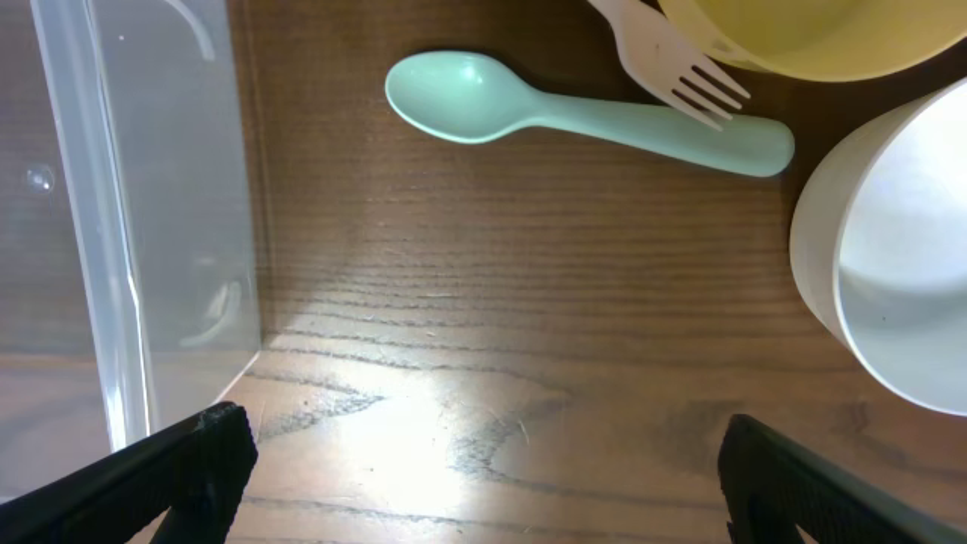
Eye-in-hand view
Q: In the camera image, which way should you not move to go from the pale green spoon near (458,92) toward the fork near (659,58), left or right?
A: left
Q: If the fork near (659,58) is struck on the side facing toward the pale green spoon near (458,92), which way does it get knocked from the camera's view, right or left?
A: right
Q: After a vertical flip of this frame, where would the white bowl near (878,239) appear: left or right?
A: right
